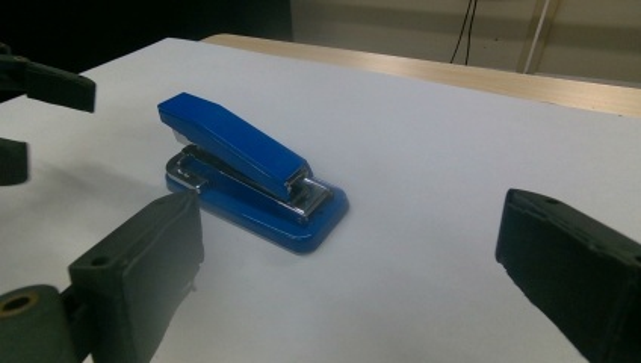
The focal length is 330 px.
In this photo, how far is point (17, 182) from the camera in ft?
0.511

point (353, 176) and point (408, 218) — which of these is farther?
point (353, 176)

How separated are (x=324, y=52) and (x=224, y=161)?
33.8 cm

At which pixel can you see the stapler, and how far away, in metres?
[250, 170], 0.186 metres

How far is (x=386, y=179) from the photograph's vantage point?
0.221 metres

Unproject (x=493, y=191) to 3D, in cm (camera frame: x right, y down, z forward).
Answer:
(10.7, 0.6, 20.1)

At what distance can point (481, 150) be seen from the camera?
0.762 feet

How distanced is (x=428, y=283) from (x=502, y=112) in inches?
7.00

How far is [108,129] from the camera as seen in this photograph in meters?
0.321

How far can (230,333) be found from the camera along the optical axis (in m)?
0.152

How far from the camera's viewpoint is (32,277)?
0.190 m

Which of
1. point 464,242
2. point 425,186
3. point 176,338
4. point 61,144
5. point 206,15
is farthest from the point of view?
point 206,15

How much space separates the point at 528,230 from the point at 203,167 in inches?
7.48

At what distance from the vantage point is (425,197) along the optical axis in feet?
0.670

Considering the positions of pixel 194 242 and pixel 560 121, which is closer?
pixel 194 242

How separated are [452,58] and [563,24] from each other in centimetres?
36.0

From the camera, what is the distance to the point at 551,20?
3.626 feet

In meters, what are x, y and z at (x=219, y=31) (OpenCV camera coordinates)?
(-0.306, -0.460, 1.003)
